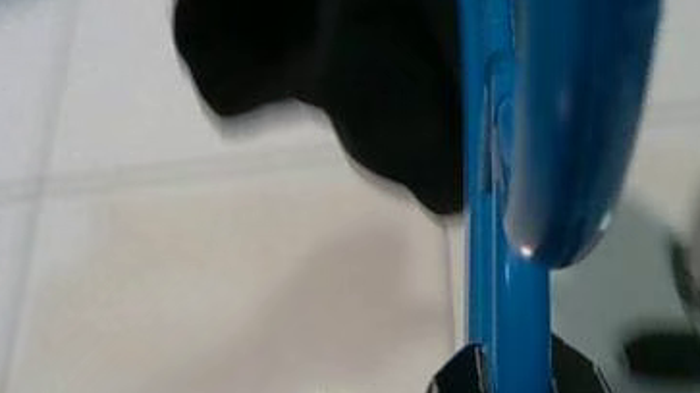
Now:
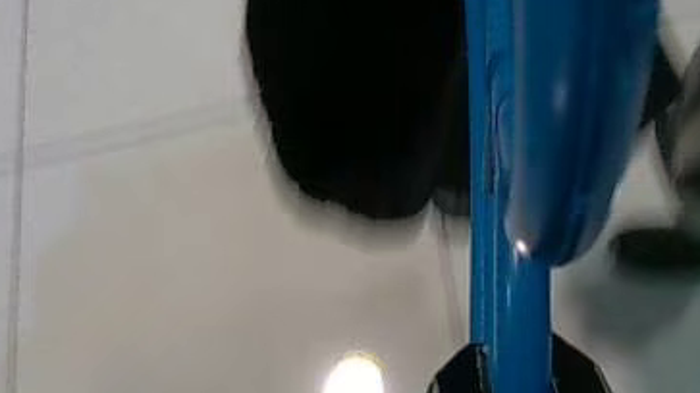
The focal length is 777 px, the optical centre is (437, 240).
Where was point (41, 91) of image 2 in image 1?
[69, 123]
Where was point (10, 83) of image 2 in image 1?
[40, 112]
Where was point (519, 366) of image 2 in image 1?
on the gripper
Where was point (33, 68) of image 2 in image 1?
[65, 99]
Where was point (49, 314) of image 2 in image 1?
[44, 348]
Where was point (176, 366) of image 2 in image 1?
out of view
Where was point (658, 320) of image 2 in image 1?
out of view
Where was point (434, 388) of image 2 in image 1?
on the gripper
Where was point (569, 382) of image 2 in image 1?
on the gripper
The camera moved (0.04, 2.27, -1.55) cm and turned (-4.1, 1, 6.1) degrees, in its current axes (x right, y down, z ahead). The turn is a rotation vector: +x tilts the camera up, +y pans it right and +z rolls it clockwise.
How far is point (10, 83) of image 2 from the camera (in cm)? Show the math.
In image 1: (40, 112)
Lens distortion: small
Without the rotation = (40, 112) rotated by (4.1, -1, -6.1) degrees = (3, 98)
Disparity in y = 98 - 83 = 15 px
Pixels from centre = 98 - 240 = -142 px
Depth = (focal length × move down - pixels from centre × move ahead) / disparity = (777 × 2.27 - (-142) × (-1.55)) / 15 = (1763.79 - 220.1) / 15 = 1543.69 / 15 = 102.9 cm
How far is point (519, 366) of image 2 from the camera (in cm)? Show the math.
In image 1: it moves with the camera, so can't triangulate
Estimated depth ≈ 8.3 cm
